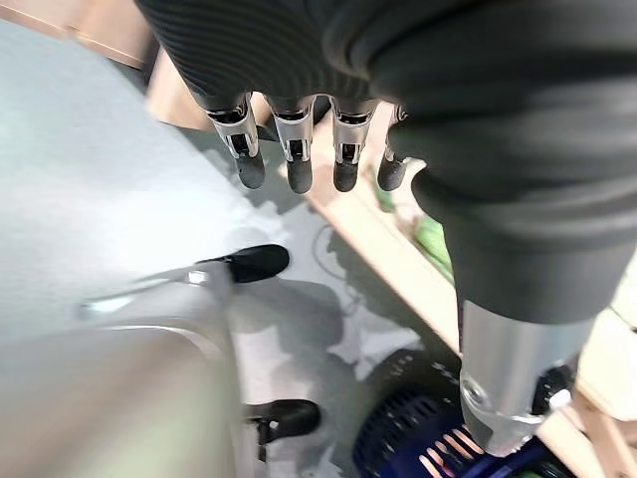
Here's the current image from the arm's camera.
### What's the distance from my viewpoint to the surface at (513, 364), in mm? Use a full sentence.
From the lens, the surface at (513, 364) is about 77 mm away.

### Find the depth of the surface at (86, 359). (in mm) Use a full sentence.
Relative to the camera, the surface at (86, 359) sits at a depth of 152 mm.

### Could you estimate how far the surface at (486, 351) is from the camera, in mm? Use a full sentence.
Measured from the camera, the surface at (486, 351) is 81 mm away.

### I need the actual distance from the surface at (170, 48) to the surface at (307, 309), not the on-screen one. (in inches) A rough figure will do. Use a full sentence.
The distance separating the surface at (170, 48) and the surface at (307, 309) is roughly 26 in.

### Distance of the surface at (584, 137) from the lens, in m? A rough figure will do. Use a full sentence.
The z-distance from the camera to the surface at (584, 137) is 0.05 m.

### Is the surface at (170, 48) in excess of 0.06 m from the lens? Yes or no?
Yes

